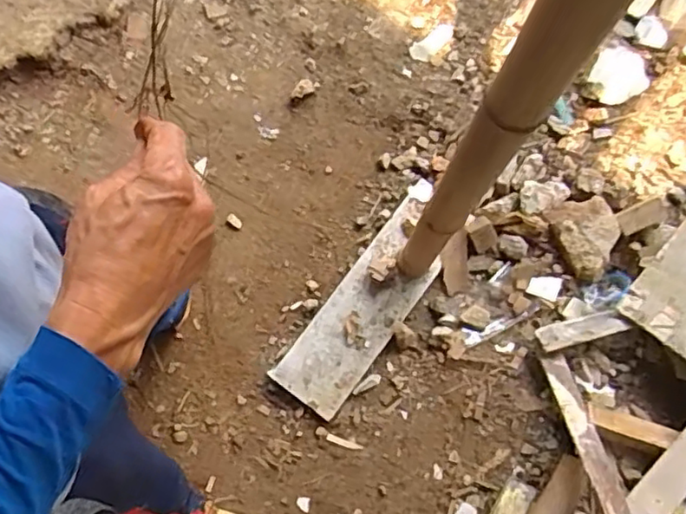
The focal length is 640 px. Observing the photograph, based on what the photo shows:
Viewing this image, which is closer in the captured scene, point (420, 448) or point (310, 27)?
point (420, 448)

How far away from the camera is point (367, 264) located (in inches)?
52.49

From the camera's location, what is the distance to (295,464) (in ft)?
4.185

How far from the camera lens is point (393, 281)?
133.1cm

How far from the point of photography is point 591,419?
1.251 metres

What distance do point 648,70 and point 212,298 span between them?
1093 mm

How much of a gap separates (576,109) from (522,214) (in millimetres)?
286

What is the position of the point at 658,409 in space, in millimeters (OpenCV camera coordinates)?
(649, 314, 1324)

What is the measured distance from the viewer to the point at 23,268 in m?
0.374

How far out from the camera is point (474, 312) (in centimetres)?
135.8

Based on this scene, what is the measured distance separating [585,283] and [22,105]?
1.281 metres

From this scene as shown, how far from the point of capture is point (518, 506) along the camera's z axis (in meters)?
1.274

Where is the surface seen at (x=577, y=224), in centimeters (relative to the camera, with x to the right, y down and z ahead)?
(49.1, -6.7, 134.8)

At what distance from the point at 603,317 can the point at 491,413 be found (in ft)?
0.990

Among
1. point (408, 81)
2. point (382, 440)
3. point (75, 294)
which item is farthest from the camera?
point (408, 81)

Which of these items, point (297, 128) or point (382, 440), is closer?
point (382, 440)

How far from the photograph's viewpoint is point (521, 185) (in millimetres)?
1369

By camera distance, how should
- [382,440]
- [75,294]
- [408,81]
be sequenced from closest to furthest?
[75,294], [382,440], [408,81]

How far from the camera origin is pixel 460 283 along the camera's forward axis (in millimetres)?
1363

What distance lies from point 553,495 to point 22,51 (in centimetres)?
144.5

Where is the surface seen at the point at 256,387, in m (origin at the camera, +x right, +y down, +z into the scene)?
(-0.178, 0.268, 1.308)

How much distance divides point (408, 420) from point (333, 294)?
30.0 cm
